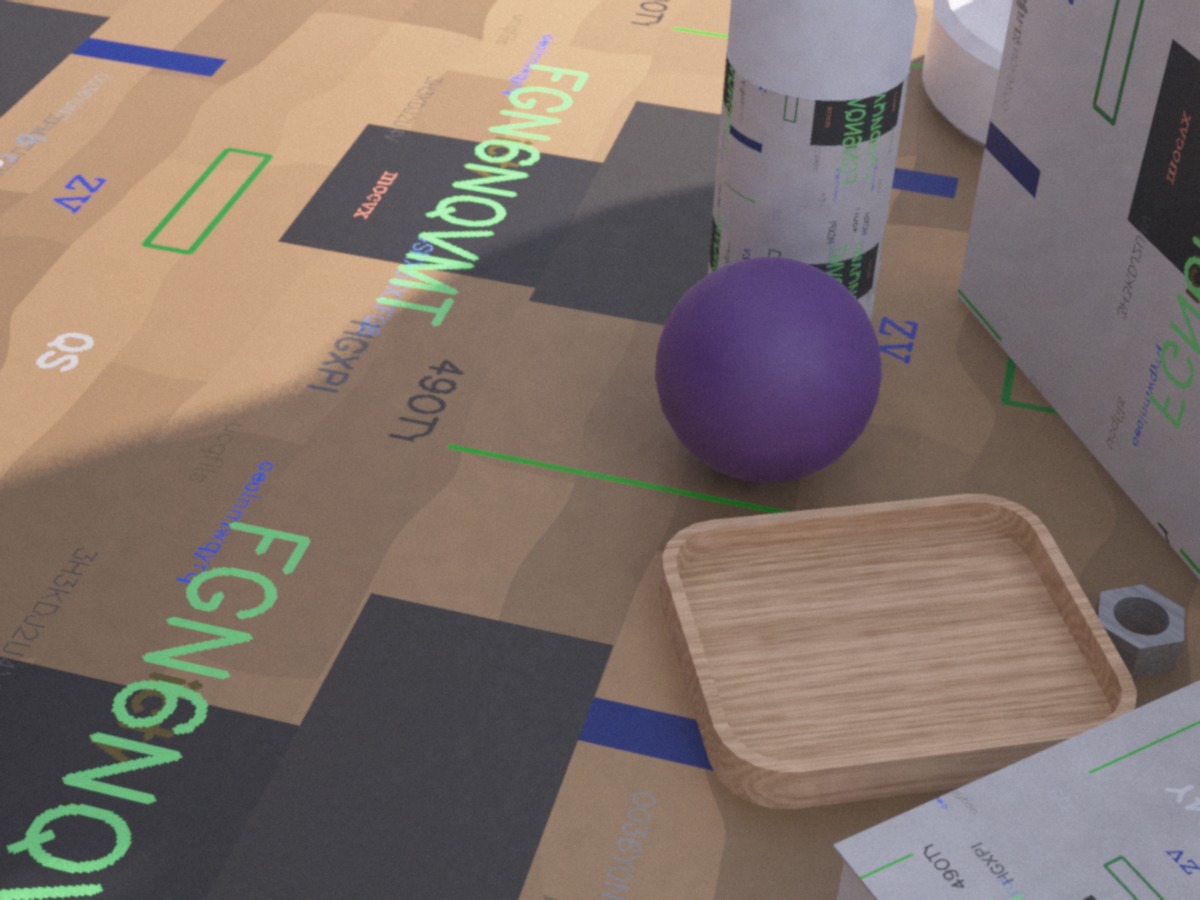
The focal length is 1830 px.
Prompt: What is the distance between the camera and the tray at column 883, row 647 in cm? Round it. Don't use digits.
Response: forty-two centimetres

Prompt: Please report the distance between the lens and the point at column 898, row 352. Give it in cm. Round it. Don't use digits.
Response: fifty-two centimetres

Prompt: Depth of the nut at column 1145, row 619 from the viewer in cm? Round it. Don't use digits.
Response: forty-three centimetres

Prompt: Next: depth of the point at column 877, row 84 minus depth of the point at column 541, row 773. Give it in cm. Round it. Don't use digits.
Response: seven centimetres

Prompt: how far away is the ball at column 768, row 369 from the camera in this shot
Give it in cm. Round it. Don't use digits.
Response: forty-three centimetres

